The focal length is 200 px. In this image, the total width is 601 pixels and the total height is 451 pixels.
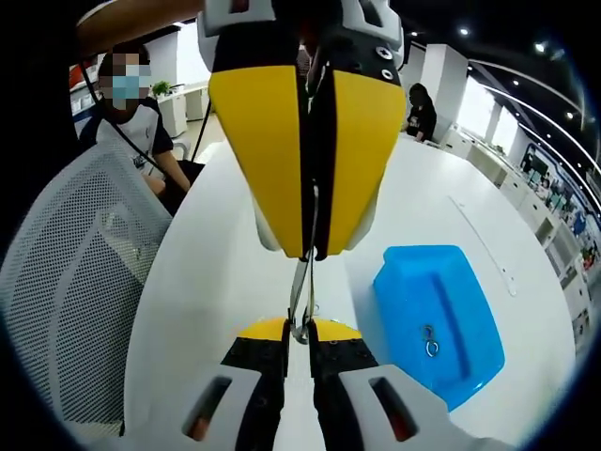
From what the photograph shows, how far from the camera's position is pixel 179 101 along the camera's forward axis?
2231mm

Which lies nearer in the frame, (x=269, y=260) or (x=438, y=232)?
(x=269, y=260)

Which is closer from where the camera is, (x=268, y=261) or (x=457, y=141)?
(x=268, y=261)

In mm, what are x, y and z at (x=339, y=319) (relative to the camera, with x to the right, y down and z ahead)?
(35, 88, 177)

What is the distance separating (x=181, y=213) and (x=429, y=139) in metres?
2.330

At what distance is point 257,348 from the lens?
0.235 feet

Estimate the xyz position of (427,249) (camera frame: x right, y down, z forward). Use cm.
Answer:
(13.4, 2.1, 18.4)

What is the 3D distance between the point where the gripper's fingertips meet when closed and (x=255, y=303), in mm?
75

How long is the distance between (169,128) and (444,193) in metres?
3.442

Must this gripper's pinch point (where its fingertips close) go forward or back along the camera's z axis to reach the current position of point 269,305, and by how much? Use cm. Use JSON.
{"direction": "forward", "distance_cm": 5.6}

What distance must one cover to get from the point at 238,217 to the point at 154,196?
131 millimetres

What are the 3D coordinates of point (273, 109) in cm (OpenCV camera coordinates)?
(-0.6, -2.5, 3.6)

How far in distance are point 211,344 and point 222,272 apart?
0.079 meters

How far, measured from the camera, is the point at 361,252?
0.242 meters

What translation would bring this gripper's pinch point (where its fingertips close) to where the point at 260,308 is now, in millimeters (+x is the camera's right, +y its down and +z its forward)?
(-45, 14, 52)

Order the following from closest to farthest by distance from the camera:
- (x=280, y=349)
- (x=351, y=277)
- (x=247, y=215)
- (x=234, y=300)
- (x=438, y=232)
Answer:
(x=280, y=349), (x=234, y=300), (x=351, y=277), (x=247, y=215), (x=438, y=232)

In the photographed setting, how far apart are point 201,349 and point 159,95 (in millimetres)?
3855

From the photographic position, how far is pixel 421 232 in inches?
11.13

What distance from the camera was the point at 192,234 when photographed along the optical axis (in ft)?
0.761

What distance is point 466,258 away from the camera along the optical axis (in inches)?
6.97

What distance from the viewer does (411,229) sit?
28.5 cm

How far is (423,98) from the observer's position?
1.411 metres

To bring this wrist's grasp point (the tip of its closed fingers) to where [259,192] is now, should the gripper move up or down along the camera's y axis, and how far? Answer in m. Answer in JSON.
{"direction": "up", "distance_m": 0.070}

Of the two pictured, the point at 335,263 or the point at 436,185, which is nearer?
the point at 335,263

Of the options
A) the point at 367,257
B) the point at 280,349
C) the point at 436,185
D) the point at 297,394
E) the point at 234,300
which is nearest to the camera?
the point at 280,349

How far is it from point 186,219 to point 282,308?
18.6cm

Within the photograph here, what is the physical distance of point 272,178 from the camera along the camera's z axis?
0.041 m
